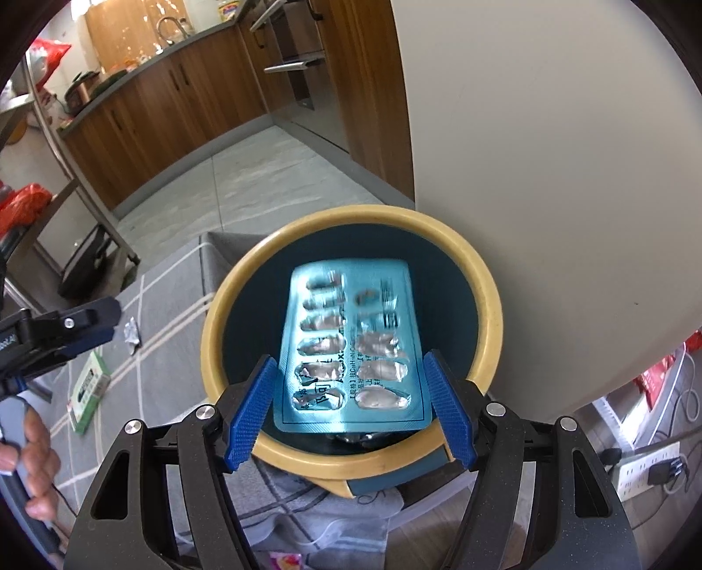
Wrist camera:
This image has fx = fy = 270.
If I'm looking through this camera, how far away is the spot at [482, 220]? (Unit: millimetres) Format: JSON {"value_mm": 223}
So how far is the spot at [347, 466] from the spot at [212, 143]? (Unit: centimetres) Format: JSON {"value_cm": 173.8}
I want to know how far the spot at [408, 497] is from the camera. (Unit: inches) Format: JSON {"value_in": 12.1}
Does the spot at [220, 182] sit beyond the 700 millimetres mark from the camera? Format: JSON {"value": true}
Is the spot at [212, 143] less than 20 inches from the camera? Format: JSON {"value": false}
